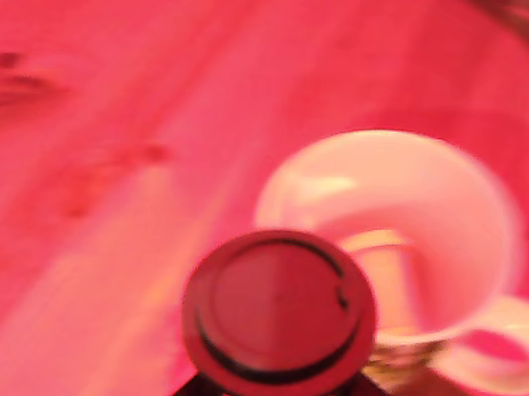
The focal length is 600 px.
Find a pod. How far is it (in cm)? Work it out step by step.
Location: (277, 314)
Endpoints: (182, 319), (375, 319)
Apparent size = 375 - 182 = 193 px
Real size ~ 3.2 cm
Depth = focal length * real size / apparent size = 600 * 3.2 / 193 = 9.9 cm
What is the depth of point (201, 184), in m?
0.30
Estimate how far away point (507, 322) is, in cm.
20.6
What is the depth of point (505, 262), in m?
0.19
